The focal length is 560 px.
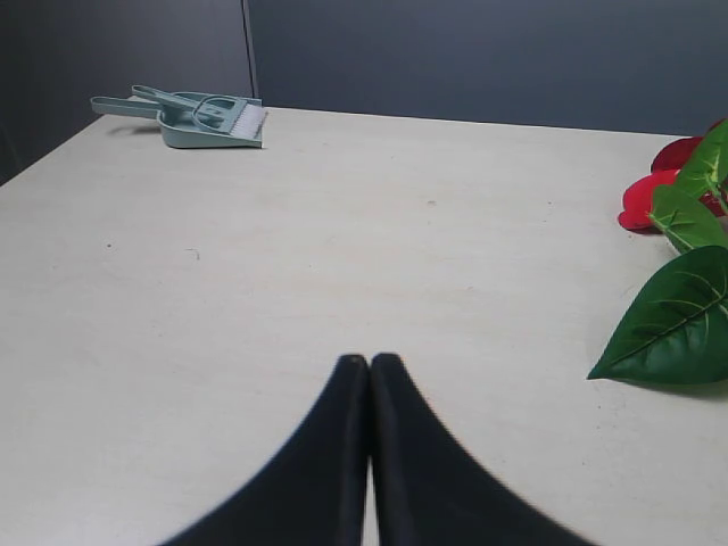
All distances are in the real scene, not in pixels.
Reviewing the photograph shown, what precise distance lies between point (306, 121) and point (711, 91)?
1.652 ft

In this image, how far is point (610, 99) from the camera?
0.727 meters

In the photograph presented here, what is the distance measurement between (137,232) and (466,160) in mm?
318

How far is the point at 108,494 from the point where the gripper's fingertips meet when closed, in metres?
0.215

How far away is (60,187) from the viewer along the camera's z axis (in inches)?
19.87

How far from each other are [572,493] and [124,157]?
48.4 cm

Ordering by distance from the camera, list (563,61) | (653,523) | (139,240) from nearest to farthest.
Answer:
(653,523), (139,240), (563,61)

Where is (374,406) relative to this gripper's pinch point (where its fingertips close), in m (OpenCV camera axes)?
(0.000, -0.005, -0.026)

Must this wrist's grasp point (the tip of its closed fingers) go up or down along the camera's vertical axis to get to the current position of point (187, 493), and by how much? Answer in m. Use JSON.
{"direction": "down", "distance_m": 0.087}

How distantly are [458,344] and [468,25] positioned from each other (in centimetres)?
48.8

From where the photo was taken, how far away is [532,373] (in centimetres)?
33.8

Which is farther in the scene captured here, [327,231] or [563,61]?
[563,61]

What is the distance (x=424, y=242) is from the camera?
0.447 m

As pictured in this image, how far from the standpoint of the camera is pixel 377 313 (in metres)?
0.378

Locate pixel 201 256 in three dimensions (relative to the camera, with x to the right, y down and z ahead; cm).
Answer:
(-12.2, 0.7, 42.6)

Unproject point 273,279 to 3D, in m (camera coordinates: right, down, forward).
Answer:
(-0.064, 0.023, 0.406)

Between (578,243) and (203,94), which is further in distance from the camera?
(203,94)

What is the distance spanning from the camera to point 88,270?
0.410 metres

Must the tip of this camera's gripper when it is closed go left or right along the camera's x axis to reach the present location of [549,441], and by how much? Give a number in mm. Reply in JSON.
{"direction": "right", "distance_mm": 98}

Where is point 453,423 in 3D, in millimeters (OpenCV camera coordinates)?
(50, 97, 308)

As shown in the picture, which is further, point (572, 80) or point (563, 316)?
point (572, 80)

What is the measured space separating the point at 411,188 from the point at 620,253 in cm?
18.4

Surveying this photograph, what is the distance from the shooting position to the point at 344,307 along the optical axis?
382 mm

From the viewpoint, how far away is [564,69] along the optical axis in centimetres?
71.4

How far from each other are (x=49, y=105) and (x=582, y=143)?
2.458ft

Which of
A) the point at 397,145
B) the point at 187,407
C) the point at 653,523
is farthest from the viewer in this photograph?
the point at 397,145

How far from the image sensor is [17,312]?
0.373 m
